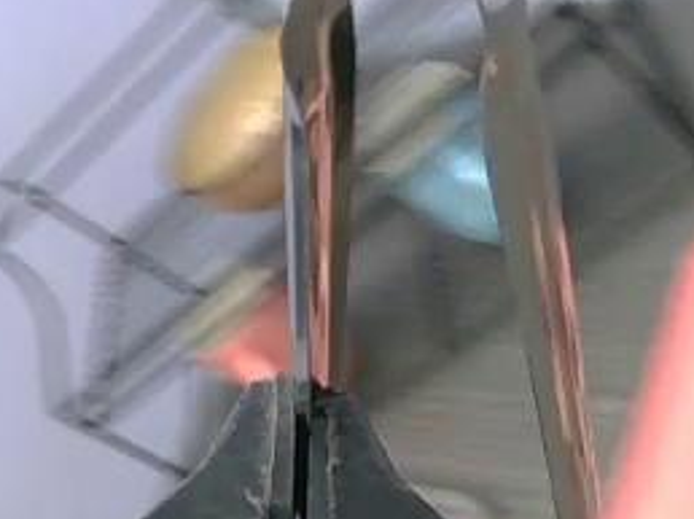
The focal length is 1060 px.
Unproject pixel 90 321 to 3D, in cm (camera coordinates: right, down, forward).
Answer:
(-22.8, 5.5, 93.0)

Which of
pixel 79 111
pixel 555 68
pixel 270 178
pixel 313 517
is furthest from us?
pixel 79 111

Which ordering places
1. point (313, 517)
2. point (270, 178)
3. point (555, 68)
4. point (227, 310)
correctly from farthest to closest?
point (555, 68) > point (227, 310) > point (270, 178) > point (313, 517)

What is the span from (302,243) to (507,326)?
0.560m

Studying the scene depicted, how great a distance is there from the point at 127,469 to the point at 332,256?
85.1cm

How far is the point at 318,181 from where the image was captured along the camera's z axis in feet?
0.434

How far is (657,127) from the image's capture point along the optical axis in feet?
2.215

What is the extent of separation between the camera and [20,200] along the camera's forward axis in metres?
0.894

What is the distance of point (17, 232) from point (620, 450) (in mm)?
550

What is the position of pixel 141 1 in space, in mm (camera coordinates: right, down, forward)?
(-190, -238, 972)

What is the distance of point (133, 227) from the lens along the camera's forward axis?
0.960 metres

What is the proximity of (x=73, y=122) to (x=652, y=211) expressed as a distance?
52.0 centimetres

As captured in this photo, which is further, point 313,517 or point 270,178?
point 270,178

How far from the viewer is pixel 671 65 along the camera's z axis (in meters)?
0.699

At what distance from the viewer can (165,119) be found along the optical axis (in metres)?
0.985

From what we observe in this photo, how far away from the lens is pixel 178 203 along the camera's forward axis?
38.77 inches

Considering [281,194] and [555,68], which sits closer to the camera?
[281,194]

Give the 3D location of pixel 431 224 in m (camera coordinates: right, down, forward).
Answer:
(0.063, -0.026, 0.797)

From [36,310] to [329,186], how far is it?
81.1 cm

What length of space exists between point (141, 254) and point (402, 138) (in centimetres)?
38.0

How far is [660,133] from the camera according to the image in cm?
67.0

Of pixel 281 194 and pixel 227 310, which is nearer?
pixel 281 194

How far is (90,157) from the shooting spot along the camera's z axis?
93.7 cm
